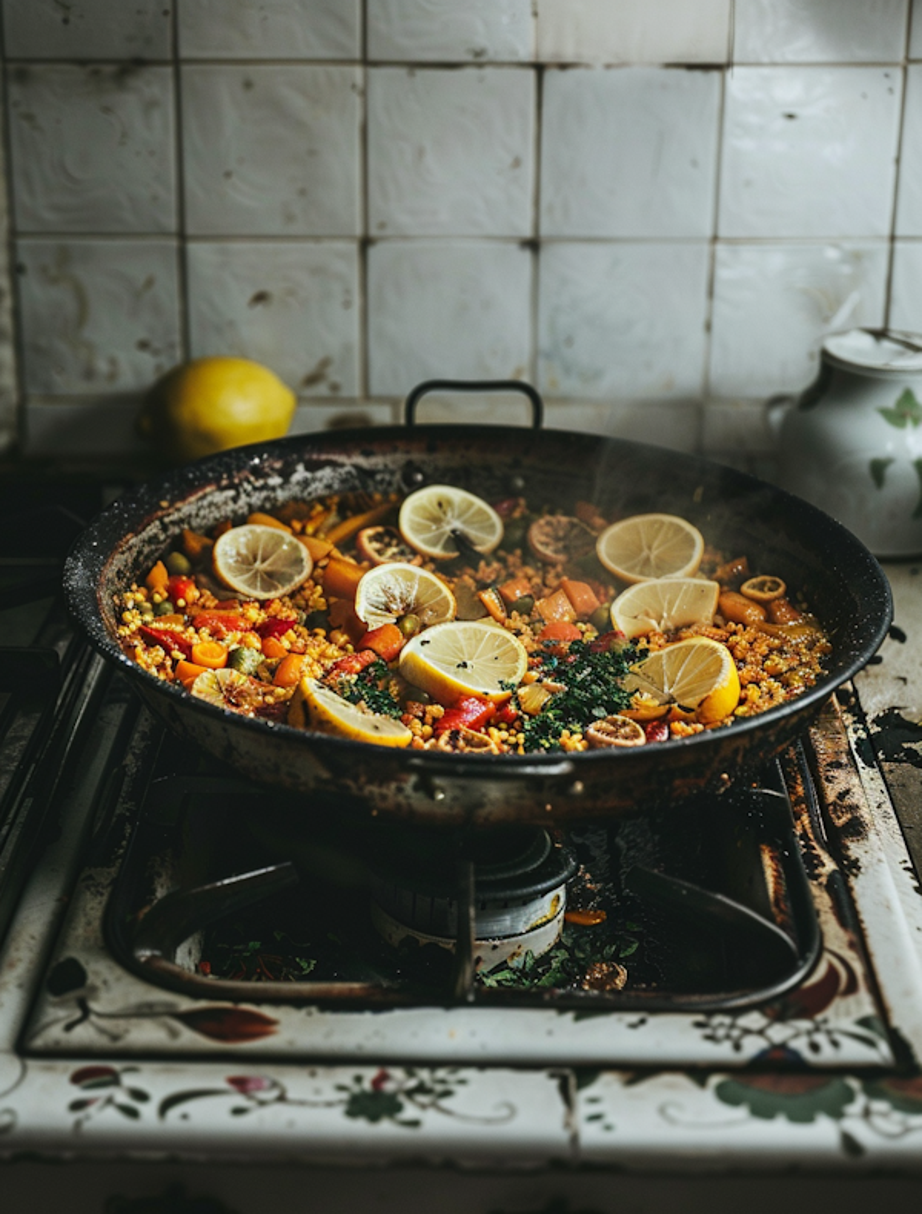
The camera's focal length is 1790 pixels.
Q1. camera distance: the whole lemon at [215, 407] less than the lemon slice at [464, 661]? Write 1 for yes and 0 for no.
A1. 0

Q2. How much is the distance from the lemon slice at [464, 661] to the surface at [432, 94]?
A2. Somewhere around 33.7 cm.

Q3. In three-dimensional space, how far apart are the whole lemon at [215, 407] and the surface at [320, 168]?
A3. Best guess: 14.5 cm.

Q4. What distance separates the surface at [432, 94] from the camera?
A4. Looks like 96.0 cm.

